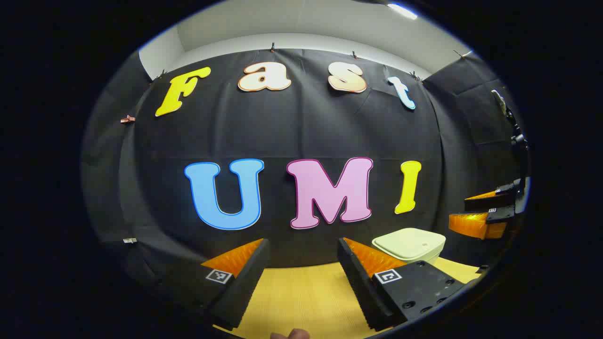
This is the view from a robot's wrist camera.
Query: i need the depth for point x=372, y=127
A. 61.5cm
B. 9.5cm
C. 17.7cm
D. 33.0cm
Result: A. 61.5cm
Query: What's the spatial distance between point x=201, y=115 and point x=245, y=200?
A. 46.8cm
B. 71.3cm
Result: A. 46.8cm
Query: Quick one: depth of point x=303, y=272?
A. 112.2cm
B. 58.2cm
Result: B. 58.2cm
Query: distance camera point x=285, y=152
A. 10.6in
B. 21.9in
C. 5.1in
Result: B. 21.9in
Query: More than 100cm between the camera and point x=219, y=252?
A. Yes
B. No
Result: B. No
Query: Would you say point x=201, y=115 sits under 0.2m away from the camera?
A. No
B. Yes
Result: A. No
